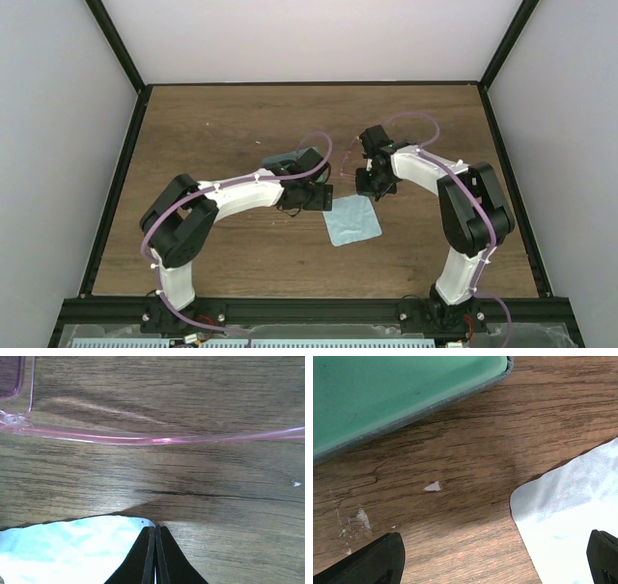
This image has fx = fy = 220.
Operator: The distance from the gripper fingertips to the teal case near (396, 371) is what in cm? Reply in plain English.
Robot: 9.0 centimeters, roughly.
